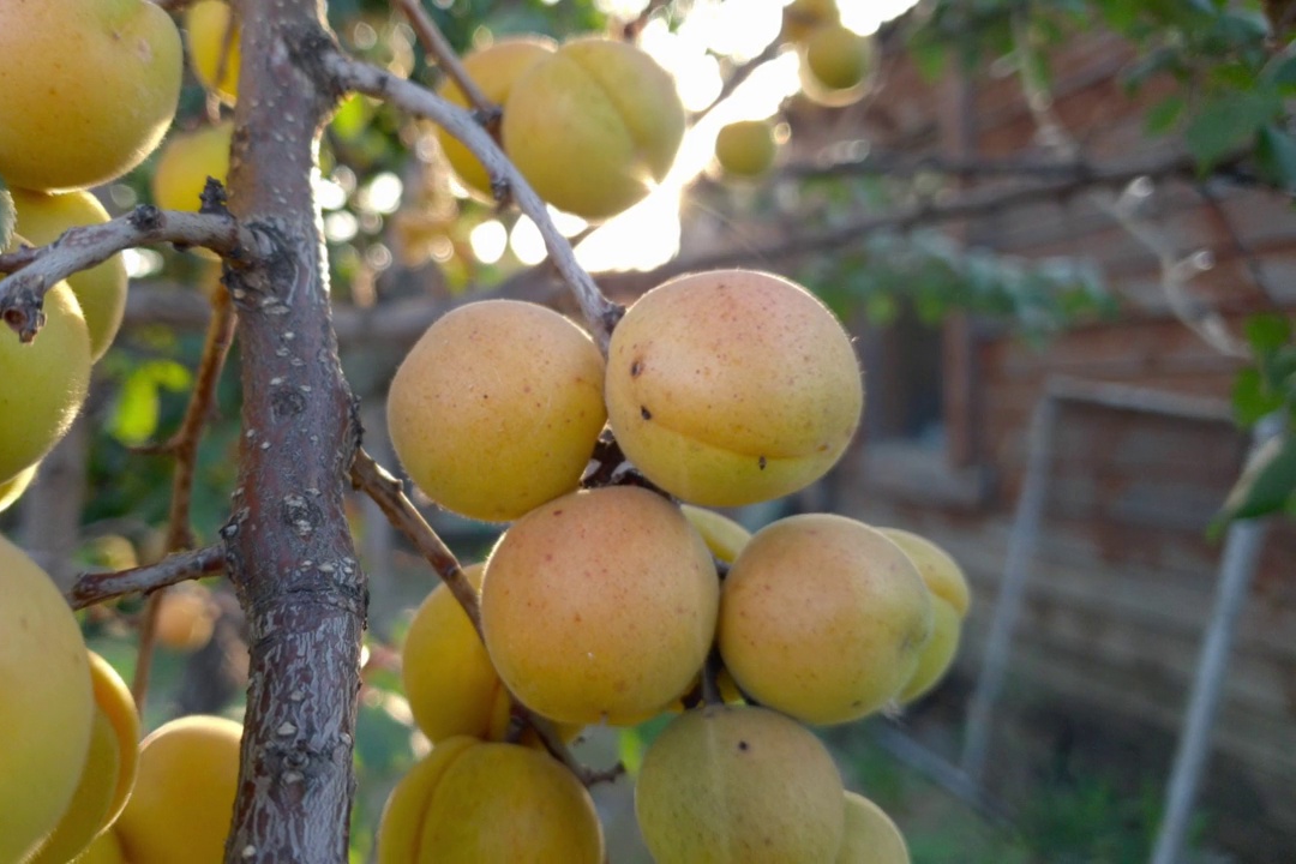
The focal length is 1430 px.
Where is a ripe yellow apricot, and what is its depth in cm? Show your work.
Pixel: (731, 388)
Opposite edges: (609, 372), (861, 403)
Size in the image = √((861 - 609)² + (403 - 372)²) = 254 px
Physical size ≈ 4.3 cm
Depth = focal length × physical size / size in the image = 1430 × 4.3 / 254 = 24.2 cm
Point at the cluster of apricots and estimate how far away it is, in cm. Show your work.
Pixel: (655, 580)
Opposite edges: (628, 312), (683, 862)
Size in the image = √((683 - 628)² + (862 - 312)²) = 553 px
Physical size ≈ 9.7 cm
Depth = focal length × physical size / size in the image = 1430 × 9.7 / 553 = 25.1 cm
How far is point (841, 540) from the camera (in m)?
0.255
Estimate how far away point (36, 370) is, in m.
0.220
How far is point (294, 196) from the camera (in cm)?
25.2
